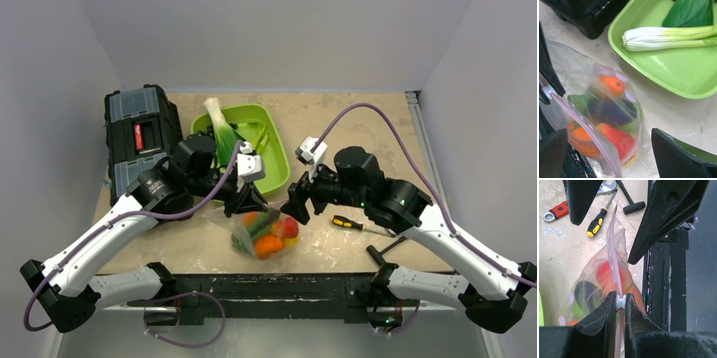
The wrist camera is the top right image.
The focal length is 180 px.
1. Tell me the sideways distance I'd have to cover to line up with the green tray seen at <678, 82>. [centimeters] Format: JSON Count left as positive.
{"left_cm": -17.1}
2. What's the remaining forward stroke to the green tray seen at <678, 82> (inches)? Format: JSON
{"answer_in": 9.4}
